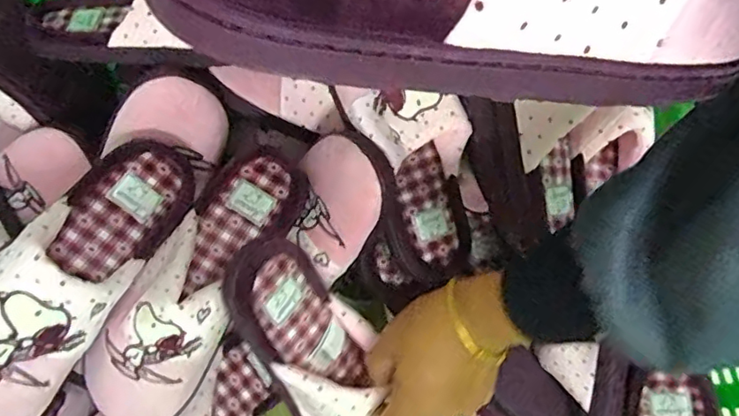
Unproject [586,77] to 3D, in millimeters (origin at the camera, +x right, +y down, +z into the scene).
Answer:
(71, -43, 188)

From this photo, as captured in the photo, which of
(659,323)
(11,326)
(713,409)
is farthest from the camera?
(713,409)

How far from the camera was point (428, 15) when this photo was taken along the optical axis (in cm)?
15.7

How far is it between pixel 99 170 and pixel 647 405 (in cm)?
54.1

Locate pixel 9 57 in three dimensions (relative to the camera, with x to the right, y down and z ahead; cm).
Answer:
(-30.3, -12.6, 46.1)

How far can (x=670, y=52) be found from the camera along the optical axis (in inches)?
7.55

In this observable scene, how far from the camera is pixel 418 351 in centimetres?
37.4

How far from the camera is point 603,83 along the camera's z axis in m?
0.191

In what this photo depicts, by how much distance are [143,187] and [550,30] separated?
0.347m

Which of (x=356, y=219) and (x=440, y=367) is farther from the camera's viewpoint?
(x=356, y=219)

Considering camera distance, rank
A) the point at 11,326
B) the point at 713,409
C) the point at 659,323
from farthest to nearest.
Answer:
the point at 713,409
the point at 11,326
the point at 659,323

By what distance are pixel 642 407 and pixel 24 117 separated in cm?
64.2

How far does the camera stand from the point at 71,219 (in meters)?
0.402

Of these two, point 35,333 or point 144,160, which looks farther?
point 144,160

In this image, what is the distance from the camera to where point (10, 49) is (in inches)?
18.06

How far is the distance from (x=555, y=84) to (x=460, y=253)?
12.27 inches

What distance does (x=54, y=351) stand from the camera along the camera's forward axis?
1.185 ft

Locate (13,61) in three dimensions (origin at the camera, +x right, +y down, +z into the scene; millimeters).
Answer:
(-302, -124, 464)

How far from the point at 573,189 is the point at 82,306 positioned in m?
0.374

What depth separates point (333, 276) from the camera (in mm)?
463

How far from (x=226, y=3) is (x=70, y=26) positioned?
1.331 ft

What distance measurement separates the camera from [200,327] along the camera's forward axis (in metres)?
0.397

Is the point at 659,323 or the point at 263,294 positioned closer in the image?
the point at 659,323
